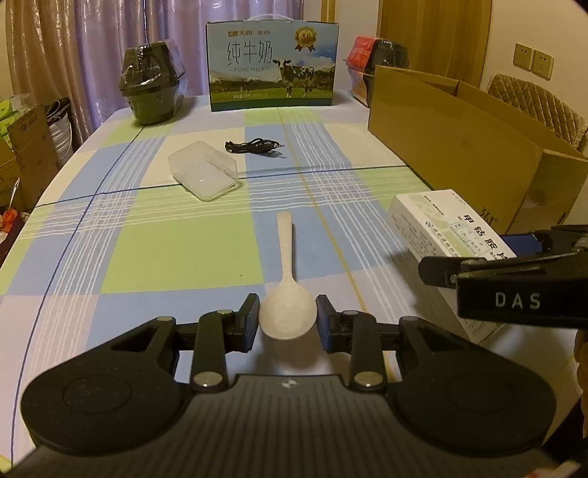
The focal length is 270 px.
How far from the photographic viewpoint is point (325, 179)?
0.337m

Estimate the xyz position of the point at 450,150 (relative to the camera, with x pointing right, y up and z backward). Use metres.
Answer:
(0.193, 0.101, -0.279)

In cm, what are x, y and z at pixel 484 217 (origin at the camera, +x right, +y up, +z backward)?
(21.2, 1.9, -24.4)

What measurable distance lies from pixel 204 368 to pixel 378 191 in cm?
30.3

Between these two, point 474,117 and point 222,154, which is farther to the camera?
point 222,154

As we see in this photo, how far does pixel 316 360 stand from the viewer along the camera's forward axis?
16.6cm

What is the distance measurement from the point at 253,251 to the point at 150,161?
25.4 cm

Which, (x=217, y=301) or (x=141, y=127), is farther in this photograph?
(x=141, y=127)

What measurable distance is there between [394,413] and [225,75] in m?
0.585

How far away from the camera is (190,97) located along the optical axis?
62.6cm

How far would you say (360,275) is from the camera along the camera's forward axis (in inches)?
8.74

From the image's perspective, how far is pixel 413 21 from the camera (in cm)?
58.1

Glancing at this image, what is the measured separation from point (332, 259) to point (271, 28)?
0.475m

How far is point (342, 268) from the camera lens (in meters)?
0.228

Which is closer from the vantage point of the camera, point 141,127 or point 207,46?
point 207,46

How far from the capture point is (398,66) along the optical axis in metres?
0.483

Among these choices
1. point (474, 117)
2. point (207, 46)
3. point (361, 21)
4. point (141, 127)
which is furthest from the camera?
point (361, 21)

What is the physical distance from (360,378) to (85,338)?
0.208 meters

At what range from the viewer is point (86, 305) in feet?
0.599

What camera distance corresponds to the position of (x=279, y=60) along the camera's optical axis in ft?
1.584

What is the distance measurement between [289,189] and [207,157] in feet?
0.421

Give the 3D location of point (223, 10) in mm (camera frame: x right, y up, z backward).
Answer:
(-334, 1139, -1023)

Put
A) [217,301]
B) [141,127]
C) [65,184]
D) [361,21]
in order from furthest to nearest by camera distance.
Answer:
1. [361,21]
2. [141,127]
3. [65,184]
4. [217,301]
